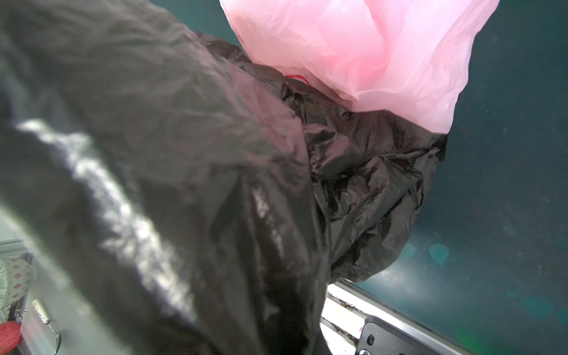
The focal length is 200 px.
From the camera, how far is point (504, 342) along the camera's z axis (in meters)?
0.176

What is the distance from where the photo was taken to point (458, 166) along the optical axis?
0.196 m

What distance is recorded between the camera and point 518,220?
0.177 m

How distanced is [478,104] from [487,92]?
13mm

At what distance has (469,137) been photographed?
0.193 metres

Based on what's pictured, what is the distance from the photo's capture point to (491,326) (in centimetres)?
18.0

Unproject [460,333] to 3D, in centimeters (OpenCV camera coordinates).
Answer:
(16.5, 14.1, 18.8)

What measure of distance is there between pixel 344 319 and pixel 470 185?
186mm

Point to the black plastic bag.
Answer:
(184,184)

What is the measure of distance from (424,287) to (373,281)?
4.8 cm

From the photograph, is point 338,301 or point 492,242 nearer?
point 492,242

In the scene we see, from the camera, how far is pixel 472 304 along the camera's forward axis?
18.6 cm

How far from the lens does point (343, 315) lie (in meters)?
0.228

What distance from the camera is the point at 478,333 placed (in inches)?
7.22

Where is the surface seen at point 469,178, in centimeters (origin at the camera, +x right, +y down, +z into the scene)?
(17.6, 0.3, 19.2)

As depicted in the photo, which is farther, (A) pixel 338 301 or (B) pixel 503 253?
(A) pixel 338 301

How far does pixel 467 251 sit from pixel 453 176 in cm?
6.8
